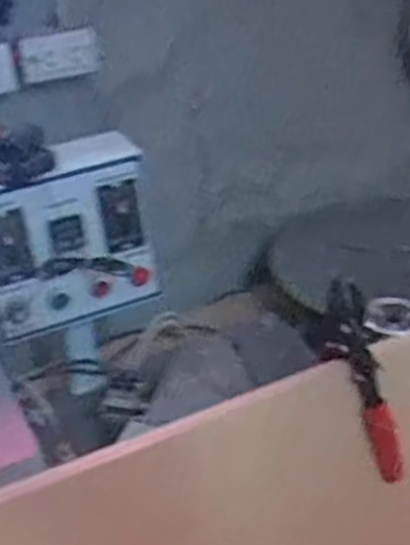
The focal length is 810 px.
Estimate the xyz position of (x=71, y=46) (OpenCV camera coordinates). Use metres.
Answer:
(-0.201, -0.340, 1.225)

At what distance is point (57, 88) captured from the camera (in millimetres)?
1264

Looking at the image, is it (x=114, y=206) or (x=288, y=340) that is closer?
(x=114, y=206)

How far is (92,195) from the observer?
42.96 inches

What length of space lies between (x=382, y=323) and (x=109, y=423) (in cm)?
41.7

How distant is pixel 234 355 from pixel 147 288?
0.16 m

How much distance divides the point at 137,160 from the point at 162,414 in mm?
355

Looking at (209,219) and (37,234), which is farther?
(209,219)

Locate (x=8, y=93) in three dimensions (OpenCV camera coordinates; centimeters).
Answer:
(-29.6, -26.9, 121.8)

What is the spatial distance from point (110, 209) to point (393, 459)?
1.698 ft

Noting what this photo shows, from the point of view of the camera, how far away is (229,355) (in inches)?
46.63

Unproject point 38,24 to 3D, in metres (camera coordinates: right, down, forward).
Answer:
(-0.244, -0.364, 1.197)

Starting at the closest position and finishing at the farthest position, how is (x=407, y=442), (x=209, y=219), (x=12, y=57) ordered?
(x=407, y=442)
(x=12, y=57)
(x=209, y=219)

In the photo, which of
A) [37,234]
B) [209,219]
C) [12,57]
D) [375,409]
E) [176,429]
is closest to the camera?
[176,429]

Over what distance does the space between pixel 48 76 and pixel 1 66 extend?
0.240 feet

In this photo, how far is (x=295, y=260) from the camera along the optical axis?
1.70 metres

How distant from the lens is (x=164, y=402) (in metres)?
1.14

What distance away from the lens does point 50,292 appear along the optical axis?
1116 mm

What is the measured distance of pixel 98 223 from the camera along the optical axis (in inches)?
43.28

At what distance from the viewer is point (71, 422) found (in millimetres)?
1161

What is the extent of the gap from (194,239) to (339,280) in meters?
0.32

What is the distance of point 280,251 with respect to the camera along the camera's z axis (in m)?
1.69
